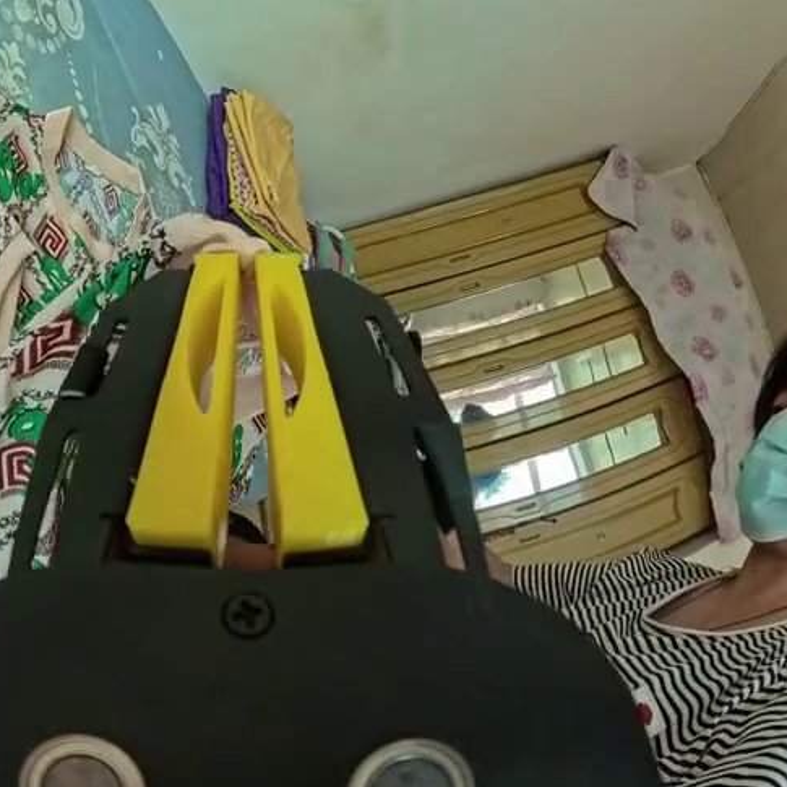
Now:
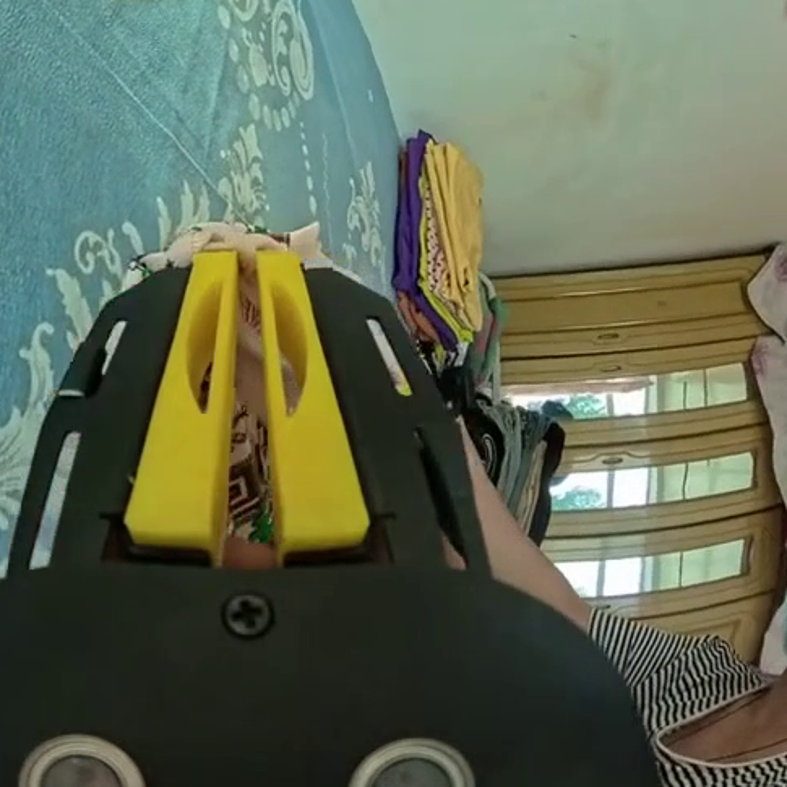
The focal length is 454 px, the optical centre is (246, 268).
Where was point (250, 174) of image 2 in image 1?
[13, 71]
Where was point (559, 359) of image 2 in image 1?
[419, 288]
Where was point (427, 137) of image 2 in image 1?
[229, 90]
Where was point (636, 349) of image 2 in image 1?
[491, 264]
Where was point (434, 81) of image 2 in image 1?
[225, 42]
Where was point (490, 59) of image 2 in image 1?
[269, 12]
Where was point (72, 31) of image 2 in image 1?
out of view
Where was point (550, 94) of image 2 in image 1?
[333, 36]
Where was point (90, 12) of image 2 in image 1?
out of view
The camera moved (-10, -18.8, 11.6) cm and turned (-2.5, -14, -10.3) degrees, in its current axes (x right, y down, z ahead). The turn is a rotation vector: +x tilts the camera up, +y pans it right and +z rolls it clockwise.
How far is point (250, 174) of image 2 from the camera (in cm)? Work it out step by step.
Same point in image 1: (13, 71)
Lens distortion: too large to triangulate
Estimated depth ≈ 33.4 cm
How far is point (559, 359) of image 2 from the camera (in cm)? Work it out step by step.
Same point in image 1: (419, 288)
Lens distortion: too large to triangulate
Estimated depth ≈ 161.7 cm
